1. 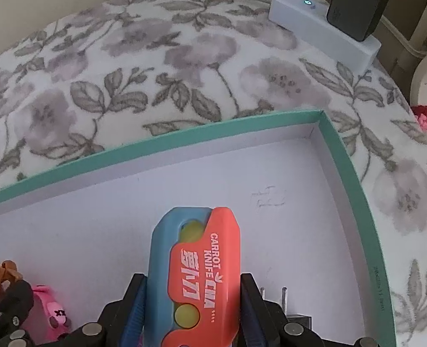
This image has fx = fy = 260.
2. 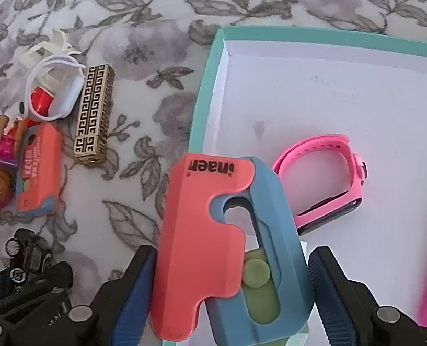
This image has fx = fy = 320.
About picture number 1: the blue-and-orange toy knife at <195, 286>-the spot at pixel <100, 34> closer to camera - the blue-and-orange toy knife at <195, 286>
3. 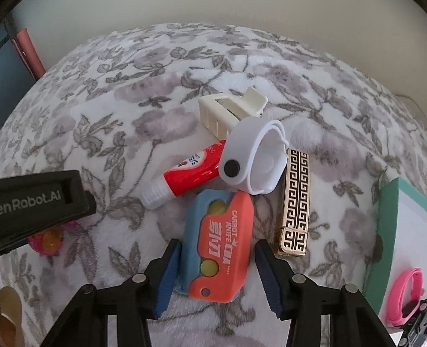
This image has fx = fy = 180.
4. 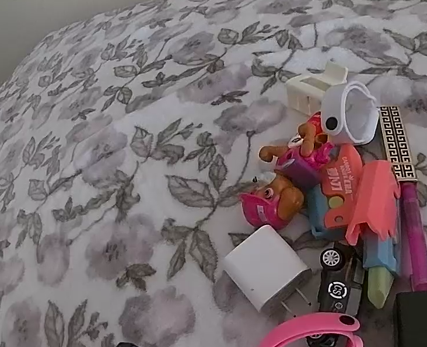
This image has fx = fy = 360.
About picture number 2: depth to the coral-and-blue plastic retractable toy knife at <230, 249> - 10.9 centimetres
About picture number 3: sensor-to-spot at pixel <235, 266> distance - 9.4 centimetres
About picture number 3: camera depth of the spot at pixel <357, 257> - 10.7 centimetres
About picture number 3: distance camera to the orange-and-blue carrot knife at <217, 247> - 10.0 centimetres
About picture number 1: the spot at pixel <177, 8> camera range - 26.2 centimetres
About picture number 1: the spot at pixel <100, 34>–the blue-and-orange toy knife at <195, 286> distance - 28.7 centimetres
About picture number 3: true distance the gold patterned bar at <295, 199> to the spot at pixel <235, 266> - 6.1 centimetres
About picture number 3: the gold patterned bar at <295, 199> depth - 11.8 centimetres
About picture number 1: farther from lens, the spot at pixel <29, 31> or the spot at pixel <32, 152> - the spot at pixel <29, 31>
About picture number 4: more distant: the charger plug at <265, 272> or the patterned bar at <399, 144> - the patterned bar
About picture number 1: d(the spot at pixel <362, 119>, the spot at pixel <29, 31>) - 46.5 centimetres
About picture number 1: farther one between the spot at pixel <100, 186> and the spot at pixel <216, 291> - the spot at pixel <100, 186>
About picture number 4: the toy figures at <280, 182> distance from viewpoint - 24.2 centimetres
